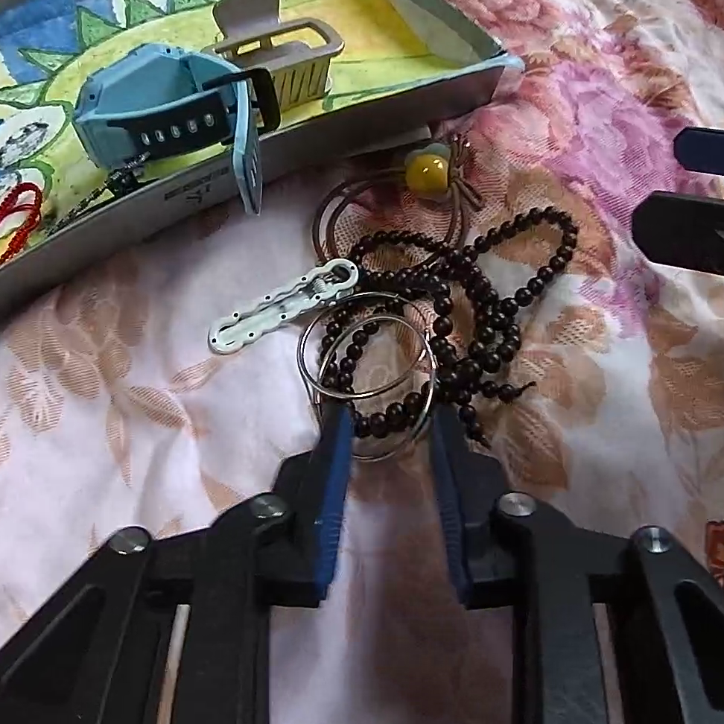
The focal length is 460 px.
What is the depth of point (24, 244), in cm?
13.5
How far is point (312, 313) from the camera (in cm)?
16.1
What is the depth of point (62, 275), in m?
0.127
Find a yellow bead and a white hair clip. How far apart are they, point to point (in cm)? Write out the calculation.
Yellow bead: at (427, 172), depth: about 17.1 cm
White hair clip: at (286, 310), depth: about 15.9 cm
Gap in the image plane: about 7.3 cm
Depth gap = 17.1 - 15.9 = 1.2 cm
Straight-line distance = sqrt(gap in the image plane^2 + depth gap^2) = sqrt(7.3^2 + 1.2^2) = 7.4 cm
